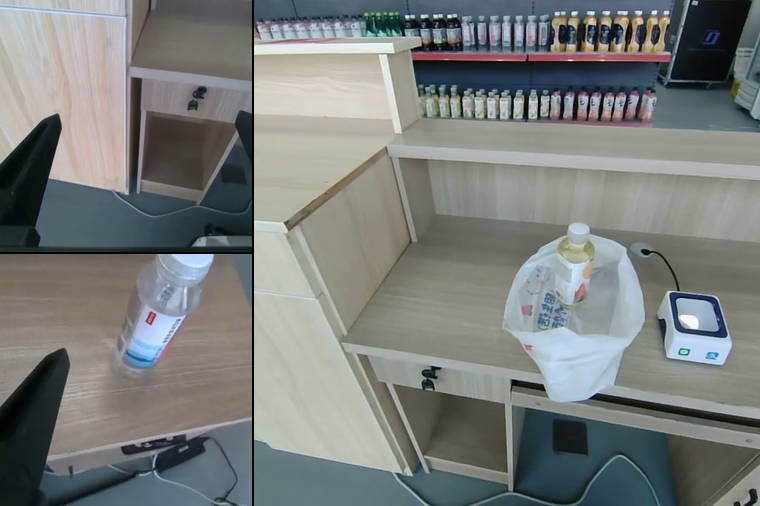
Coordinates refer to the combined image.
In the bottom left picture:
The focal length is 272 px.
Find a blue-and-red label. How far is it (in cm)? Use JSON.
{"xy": [155, 336], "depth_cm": 25.1}
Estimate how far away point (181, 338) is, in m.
0.41
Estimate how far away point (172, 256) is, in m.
0.19
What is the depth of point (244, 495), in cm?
112.0
